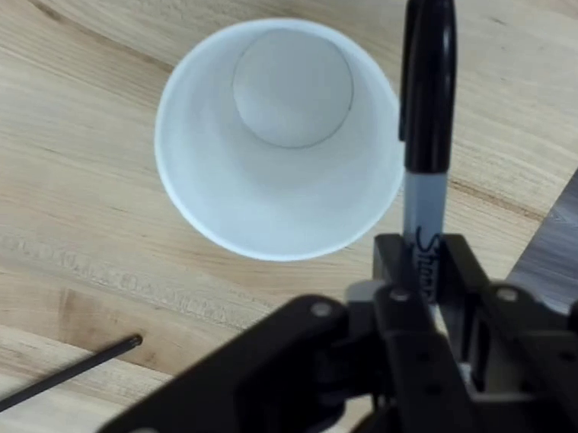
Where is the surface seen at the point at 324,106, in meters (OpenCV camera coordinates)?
(0.019, -0.058, 0.293)

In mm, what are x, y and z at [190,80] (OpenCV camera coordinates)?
(-35, -49, 202)

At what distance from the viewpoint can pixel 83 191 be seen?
32.4 centimetres

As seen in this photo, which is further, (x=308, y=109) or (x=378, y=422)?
(x=308, y=109)

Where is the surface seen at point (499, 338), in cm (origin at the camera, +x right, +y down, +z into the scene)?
(4.3, 2.5, 11.3)

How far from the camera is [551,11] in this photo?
10.72 inches

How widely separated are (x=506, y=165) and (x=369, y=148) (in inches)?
4.30

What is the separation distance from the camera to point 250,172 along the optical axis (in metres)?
0.266

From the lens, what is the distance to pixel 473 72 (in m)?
0.287

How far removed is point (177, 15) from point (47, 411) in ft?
0.925

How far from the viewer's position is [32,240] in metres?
0.339

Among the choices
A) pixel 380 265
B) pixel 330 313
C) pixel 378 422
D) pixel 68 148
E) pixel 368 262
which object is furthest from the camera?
pixel 368 262

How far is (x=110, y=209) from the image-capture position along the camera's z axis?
329 mm

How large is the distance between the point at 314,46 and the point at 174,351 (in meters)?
0.214

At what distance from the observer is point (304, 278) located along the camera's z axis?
344mm

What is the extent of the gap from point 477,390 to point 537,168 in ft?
0.702

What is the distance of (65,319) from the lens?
36.2cm

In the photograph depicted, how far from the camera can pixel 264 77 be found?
28.8cm

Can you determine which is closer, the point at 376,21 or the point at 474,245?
the point at 376,21

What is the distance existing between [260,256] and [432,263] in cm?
7.2

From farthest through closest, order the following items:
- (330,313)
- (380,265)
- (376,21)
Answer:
(376,21)
(380,265)
(330,313)

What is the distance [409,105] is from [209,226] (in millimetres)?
93

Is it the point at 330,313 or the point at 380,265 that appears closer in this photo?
the point at 330,313
